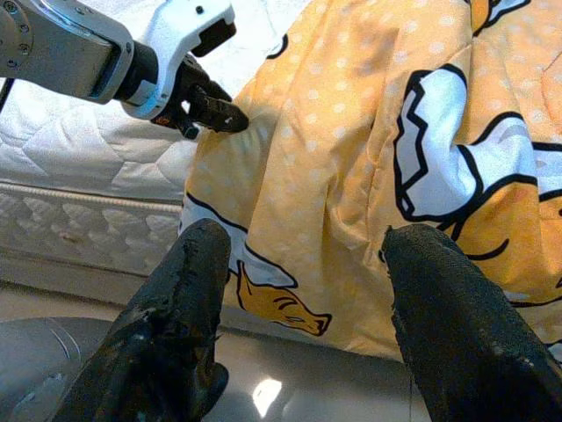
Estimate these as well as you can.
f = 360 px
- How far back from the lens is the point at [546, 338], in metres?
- The point at [546, 338] sits about 0.343 metres away.
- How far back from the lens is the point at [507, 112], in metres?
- The point at [507, 112] sits about 0.273 metres away.
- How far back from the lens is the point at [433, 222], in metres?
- The point at [433, 222] sits about 0.271 metres away.
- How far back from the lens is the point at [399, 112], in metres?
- The point at [399, 112] sits about 0.277 metres away.
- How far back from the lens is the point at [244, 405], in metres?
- The point at [244, 405] sits about 0.746 metres away.
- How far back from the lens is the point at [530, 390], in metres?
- The point at [530, 390] sits about 0.053 metres away.
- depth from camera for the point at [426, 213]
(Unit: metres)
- It's 0.272 metres away.
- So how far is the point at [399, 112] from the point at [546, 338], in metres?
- Close to 0.266 metres.
